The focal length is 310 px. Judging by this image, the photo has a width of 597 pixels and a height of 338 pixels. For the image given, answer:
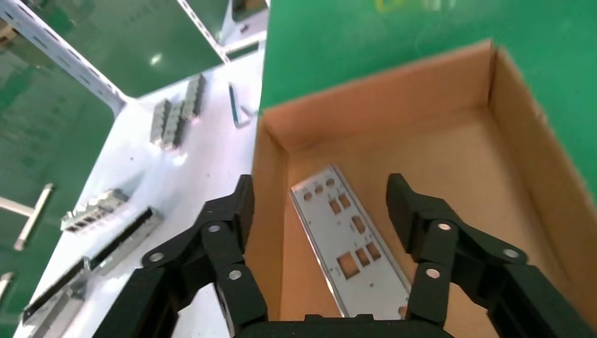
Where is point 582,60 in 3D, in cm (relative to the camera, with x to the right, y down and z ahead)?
(21.6, -8.6, 23.2)

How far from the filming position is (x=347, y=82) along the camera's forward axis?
31.5cm

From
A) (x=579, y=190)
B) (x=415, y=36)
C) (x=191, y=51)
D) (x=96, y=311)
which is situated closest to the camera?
(x=579, y=190)

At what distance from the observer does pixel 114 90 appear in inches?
28.69

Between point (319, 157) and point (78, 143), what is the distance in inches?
100.21

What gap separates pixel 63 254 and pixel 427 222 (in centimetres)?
64.7

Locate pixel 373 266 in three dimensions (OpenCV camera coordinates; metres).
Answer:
(0.050, 0.063, 0.205)

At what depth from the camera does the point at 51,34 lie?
2.004 feet

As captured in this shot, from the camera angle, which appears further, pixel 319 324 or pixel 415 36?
pixel 415 36

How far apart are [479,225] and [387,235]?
59 millimetres

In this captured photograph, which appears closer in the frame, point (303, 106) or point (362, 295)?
point (362, 295)

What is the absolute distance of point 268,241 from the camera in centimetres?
23.1

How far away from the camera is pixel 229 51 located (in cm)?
138.5

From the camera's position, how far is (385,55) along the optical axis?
0.314 meters

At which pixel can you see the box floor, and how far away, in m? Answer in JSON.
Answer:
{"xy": [436, 155], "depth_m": 0.232}

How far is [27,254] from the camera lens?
81.02 inches

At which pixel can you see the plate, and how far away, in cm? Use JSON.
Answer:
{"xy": [348, 240], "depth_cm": 22.1}

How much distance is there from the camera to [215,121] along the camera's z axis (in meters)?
0.558

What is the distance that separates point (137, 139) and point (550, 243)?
679 millimetres
